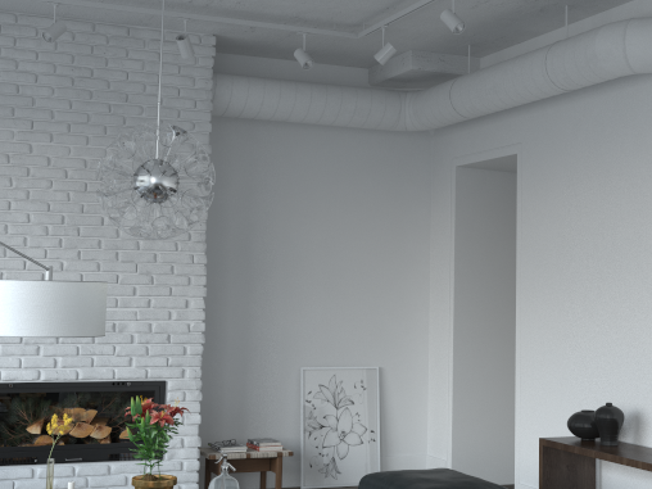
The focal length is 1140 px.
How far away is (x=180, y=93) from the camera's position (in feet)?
25.7

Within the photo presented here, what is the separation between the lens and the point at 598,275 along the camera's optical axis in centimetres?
692

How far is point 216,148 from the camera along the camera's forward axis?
28.0 feet

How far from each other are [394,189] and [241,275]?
1.42m

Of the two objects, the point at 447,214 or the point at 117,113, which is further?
the point at 447,214

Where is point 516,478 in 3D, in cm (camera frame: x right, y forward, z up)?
(130, 777, -158)

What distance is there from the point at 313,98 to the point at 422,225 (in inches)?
59.1

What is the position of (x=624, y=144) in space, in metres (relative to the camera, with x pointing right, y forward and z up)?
(1.79, 6.70, 0.60)

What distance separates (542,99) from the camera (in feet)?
24.9

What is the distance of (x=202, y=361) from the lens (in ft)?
25.7

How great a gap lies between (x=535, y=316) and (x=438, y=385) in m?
1.56

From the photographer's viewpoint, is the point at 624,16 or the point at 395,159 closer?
the point at 624,16

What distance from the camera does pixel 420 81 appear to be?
8.72 m

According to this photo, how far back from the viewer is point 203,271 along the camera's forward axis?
7845mm

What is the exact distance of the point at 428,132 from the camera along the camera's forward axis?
30.0 ft

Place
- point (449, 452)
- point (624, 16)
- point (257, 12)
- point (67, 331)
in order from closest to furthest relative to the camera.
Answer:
1. point (67, 331)
2. point (624, 16)
3. point (257, 12)
4. point (449, 452)

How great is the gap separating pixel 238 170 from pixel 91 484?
2483mm

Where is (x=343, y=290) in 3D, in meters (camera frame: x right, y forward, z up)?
(0.14, 8.84, -0.35)

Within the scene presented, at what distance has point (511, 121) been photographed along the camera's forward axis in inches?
314

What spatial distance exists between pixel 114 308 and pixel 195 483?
1.29 metres

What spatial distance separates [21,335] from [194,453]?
3.82 metres

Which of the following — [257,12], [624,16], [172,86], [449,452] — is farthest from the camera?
[449,452]

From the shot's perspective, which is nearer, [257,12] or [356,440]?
[257,12]
